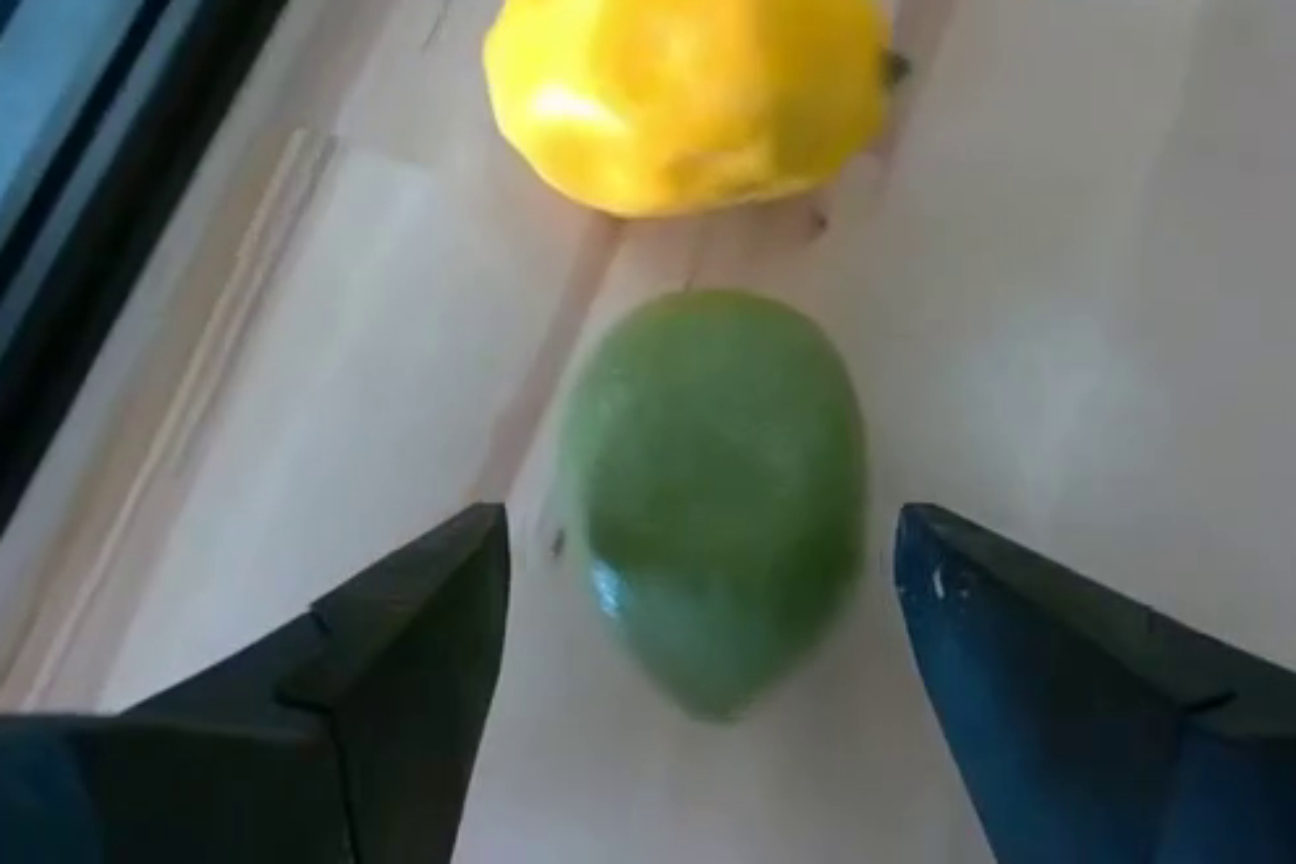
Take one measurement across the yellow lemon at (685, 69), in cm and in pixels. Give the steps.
Physical span ≈ 6.7 cm
Opposite edges: (488, 69), (901, 69)
Span in pixels = 901 − 488 = 413 px
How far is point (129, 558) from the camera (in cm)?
16.4
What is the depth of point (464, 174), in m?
0.173
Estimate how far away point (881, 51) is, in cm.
13.2
